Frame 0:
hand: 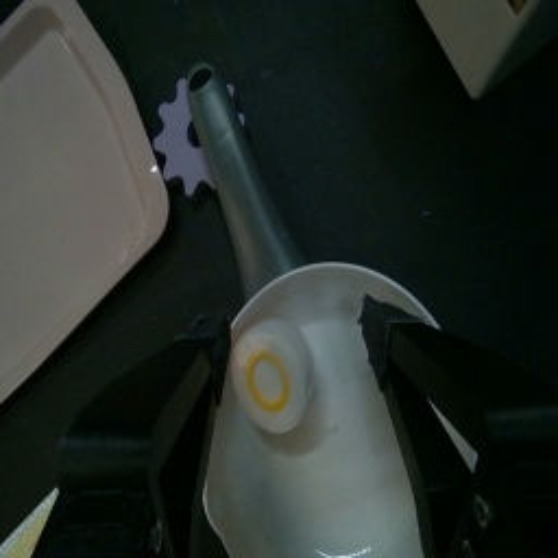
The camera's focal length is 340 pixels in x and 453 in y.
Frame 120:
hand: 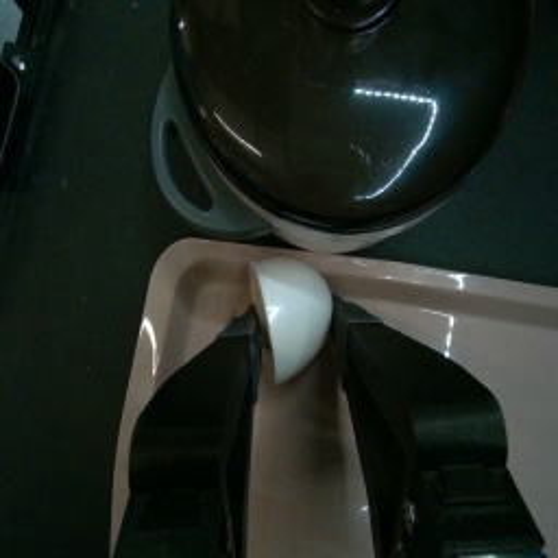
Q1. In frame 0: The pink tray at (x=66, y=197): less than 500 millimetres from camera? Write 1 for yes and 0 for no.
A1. 1

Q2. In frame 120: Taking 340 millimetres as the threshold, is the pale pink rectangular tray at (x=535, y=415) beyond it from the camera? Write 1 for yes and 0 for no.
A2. 0

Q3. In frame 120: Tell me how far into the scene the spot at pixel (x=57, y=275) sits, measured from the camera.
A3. ~166 millimetres

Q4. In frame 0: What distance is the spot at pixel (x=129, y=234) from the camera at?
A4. ~201 millimetres

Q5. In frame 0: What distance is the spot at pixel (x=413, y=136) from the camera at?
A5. ~189 millimetres

